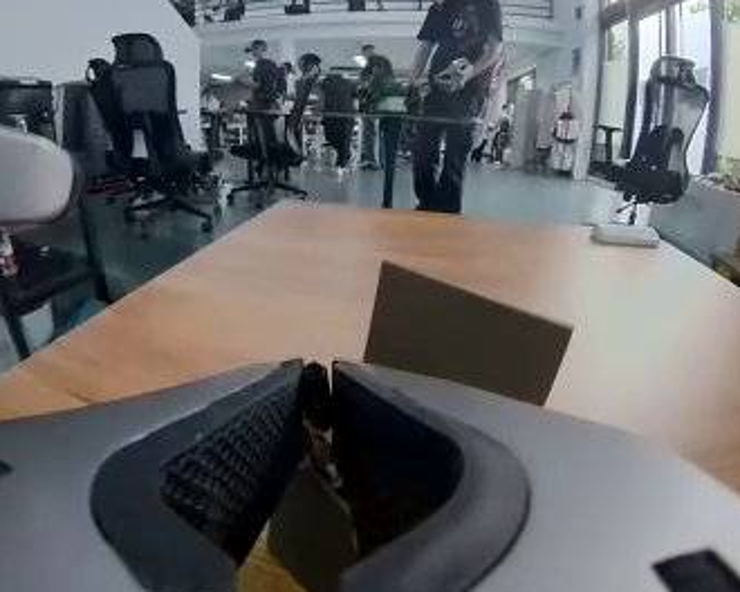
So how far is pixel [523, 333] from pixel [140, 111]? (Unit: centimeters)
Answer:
199.8
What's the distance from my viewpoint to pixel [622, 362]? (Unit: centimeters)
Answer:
36.7
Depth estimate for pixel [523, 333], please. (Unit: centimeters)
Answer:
13.3
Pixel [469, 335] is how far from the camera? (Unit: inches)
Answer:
5.8
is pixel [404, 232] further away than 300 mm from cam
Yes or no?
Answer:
yes
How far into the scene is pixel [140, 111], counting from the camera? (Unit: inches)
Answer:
53.0
